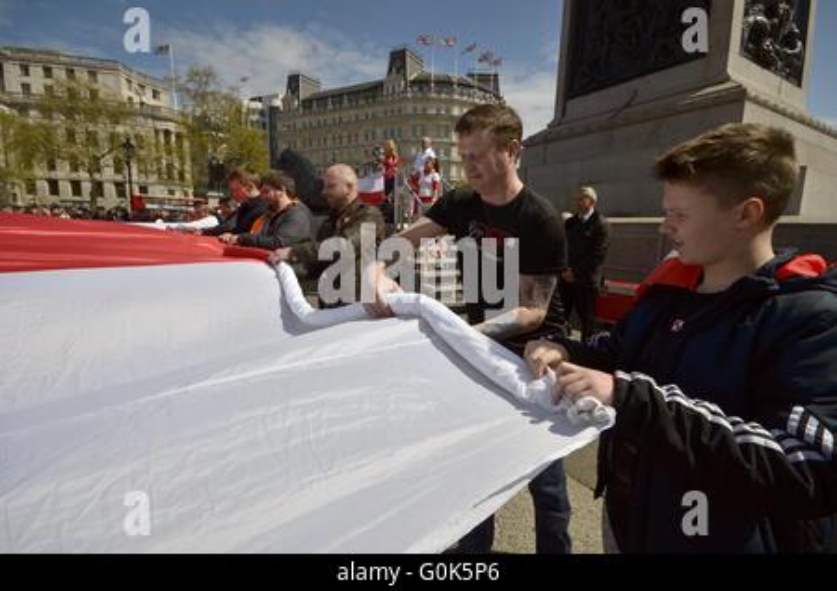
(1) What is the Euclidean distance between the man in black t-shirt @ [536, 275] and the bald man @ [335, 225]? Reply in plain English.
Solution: Straight-line distance, the man in black t-shirt @ [536, 275] to the bald man @ [335, 225]: 1.37 m.
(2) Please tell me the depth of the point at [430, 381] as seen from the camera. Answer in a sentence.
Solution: The range from the camera to the point at [430, 381] is 1.35 m.
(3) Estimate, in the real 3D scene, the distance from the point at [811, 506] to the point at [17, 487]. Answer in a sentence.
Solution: The vector from the point at [811, 506] to the point at [17, 487] has a length of 1.64 m.
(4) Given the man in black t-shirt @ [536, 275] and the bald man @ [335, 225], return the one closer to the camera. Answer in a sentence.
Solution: Looking at the man in black t-shirt @ [536, 275] and the bald man @ [335, 225], what sits nearer the lens is the man in black t-shirt.
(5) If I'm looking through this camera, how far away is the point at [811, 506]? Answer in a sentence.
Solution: The camera is separated from the point at [811, 506] by 1.05 m.
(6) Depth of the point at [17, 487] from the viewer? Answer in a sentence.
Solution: From the viewpoint of this photo, the point at [17, 487] is 1.13 m away.
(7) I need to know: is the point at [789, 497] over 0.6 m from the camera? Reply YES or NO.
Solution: YES
